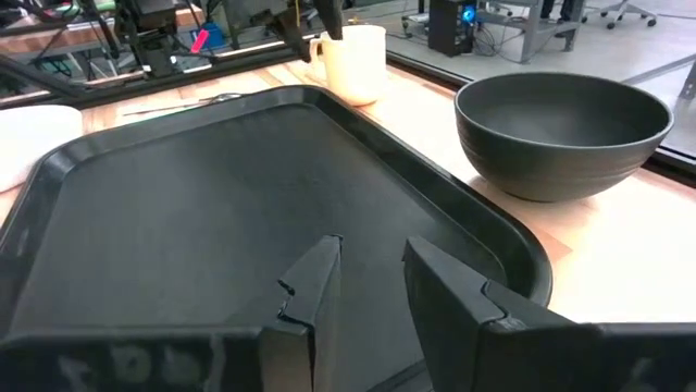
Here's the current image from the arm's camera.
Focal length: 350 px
measured fingertip distance to the cup at (x=349, y=70): 0.392 m
